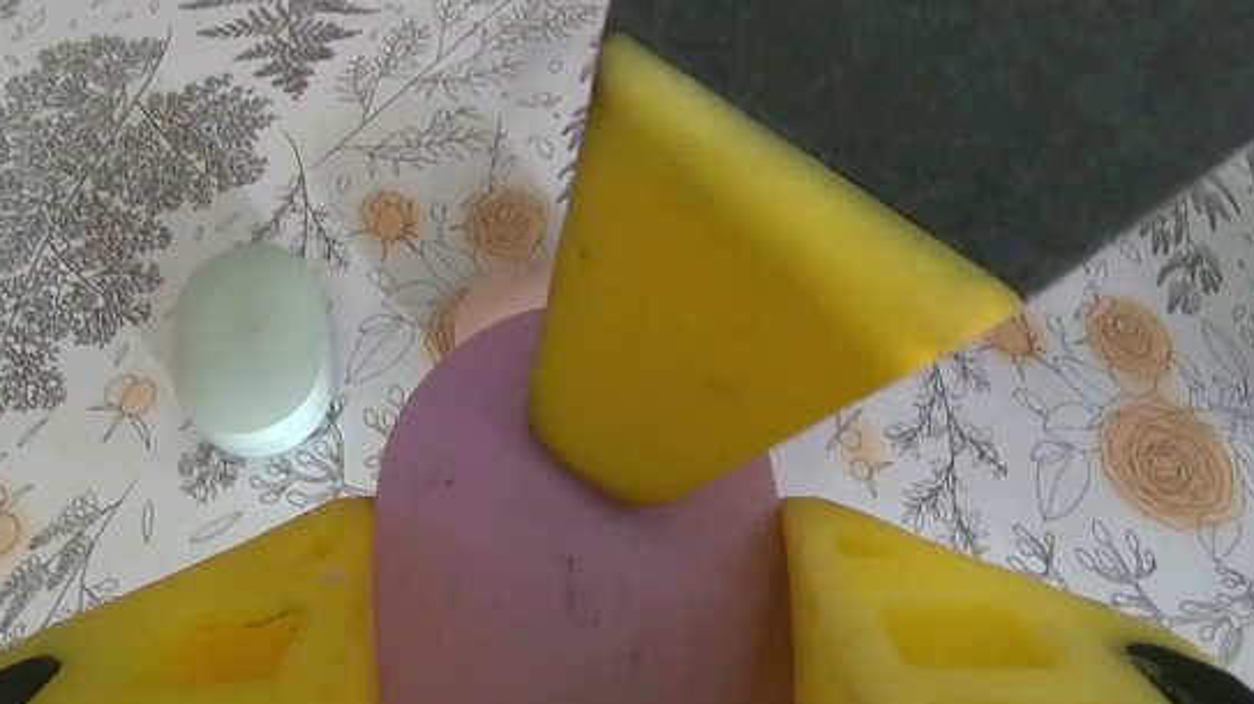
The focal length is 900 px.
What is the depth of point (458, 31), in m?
0.350
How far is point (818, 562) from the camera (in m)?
0.075
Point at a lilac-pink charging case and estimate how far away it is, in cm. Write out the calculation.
Location: (578, 612)
Edges: (375, 523), (779, 523)
Span in pixels = 779 - 375 = 404 px
Real span: about 3.8 cm
Depth = focal length * real span / span in pixels = 900 * 3.8 / 404 = 8.5 cm
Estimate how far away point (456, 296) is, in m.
0.283
